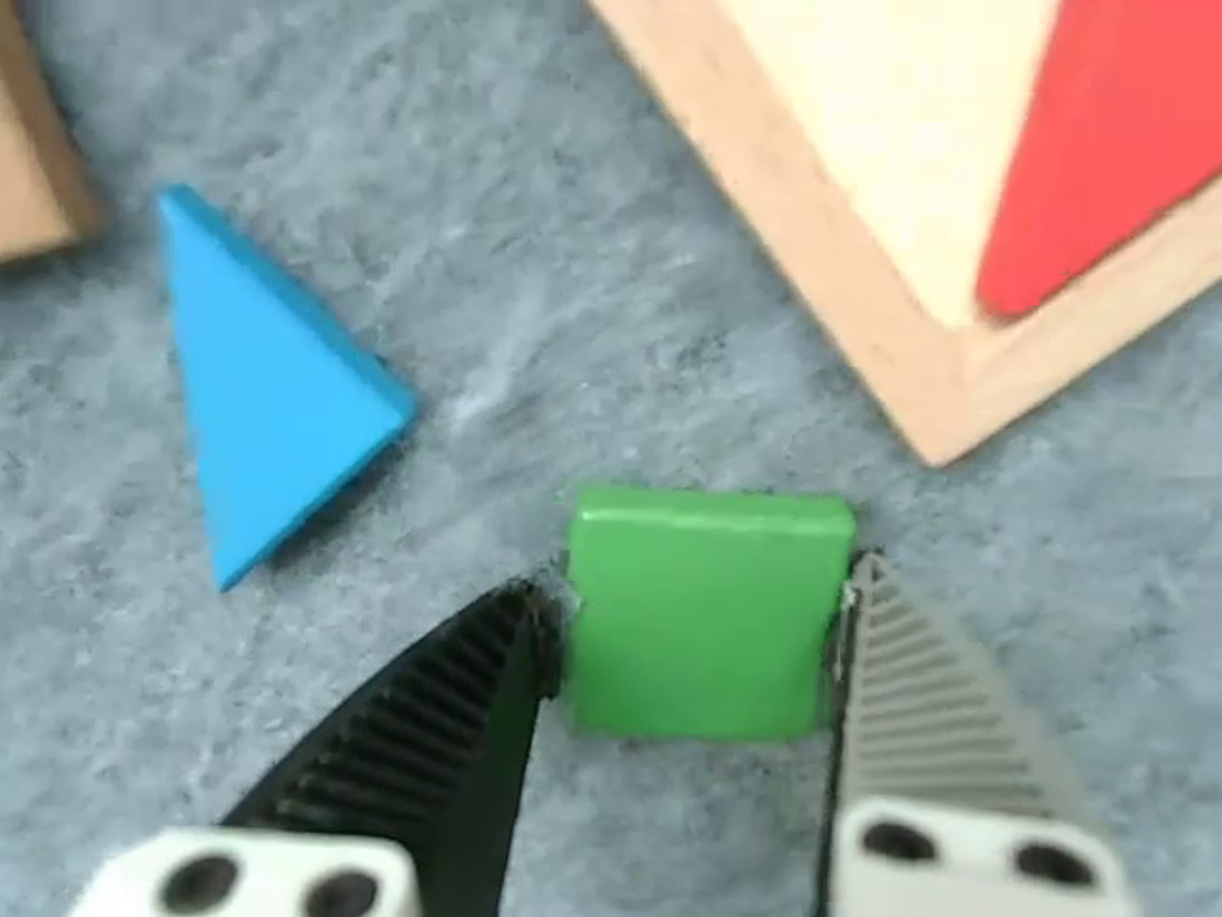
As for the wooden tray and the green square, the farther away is the green square.
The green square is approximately 3 cm in width.
